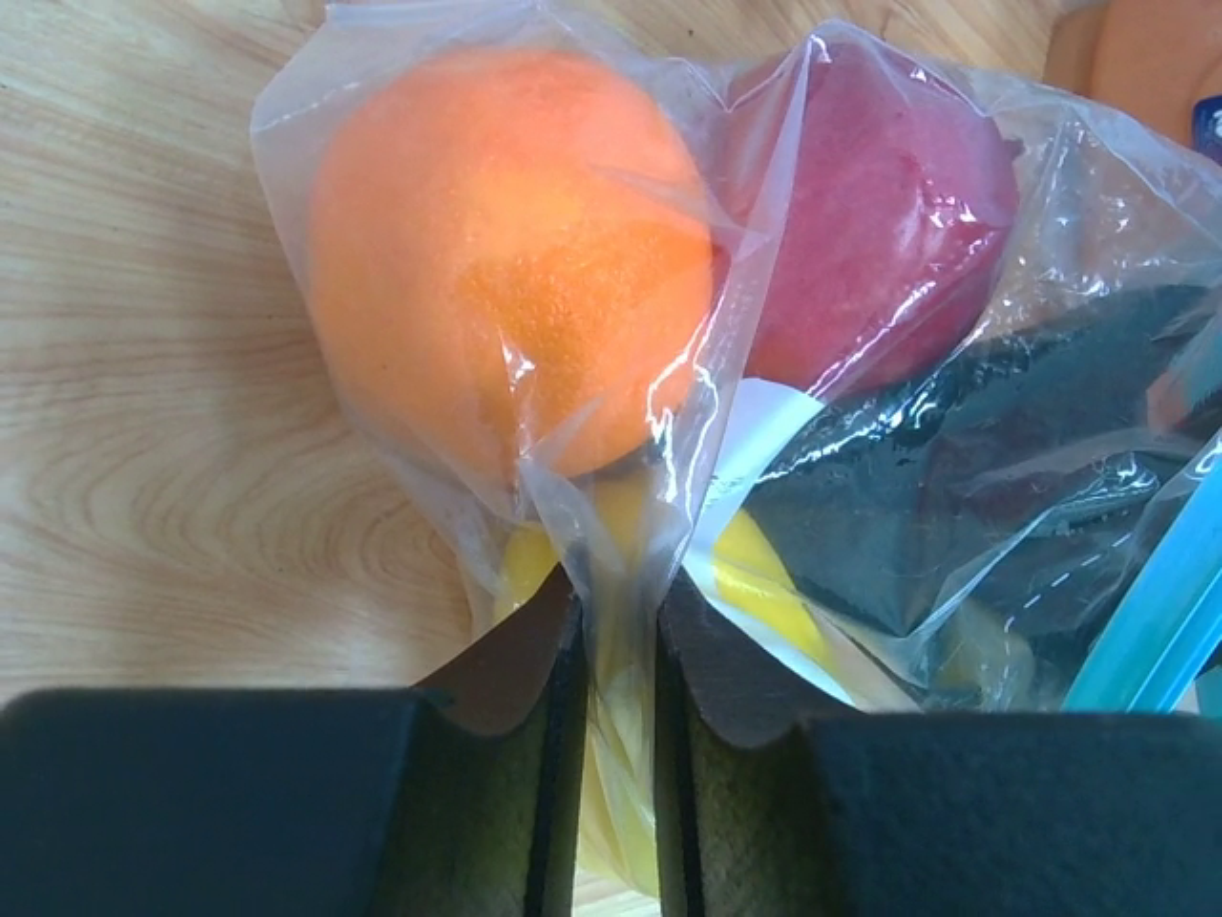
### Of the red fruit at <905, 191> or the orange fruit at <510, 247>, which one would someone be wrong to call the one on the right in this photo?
the orange fruit

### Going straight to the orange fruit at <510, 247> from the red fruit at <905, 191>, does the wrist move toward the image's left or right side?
left

